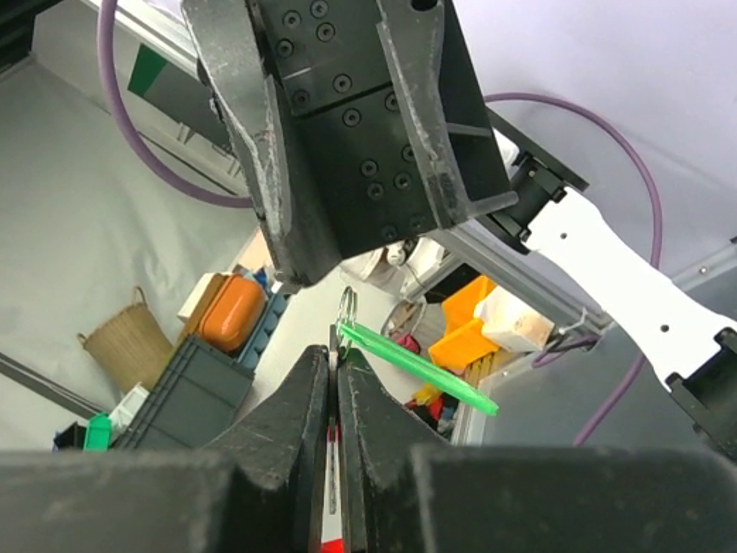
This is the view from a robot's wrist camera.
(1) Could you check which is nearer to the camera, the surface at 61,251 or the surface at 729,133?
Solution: The surface at 729,133
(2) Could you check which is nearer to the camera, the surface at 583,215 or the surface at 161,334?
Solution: The surface at 583,215
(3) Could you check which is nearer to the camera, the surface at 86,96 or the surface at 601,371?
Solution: The surface at 601,371
